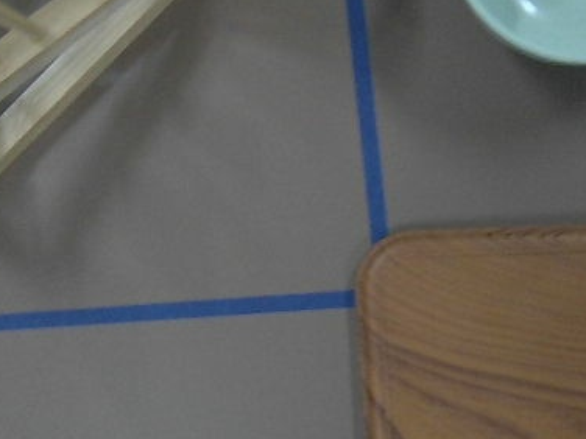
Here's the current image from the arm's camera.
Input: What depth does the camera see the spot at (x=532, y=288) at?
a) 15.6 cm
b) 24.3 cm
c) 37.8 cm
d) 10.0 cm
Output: c)
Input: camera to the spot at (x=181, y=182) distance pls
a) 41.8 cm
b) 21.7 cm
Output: a)
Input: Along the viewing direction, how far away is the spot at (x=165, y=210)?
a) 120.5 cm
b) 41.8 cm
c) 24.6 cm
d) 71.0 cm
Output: b)
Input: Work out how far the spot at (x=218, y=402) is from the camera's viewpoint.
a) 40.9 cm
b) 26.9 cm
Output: a)
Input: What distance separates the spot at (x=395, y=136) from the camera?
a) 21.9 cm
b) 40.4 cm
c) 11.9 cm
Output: b)
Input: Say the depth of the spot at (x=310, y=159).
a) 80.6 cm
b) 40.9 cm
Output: b)
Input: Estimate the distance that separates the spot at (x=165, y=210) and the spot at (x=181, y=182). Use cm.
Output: 1.8 cm.
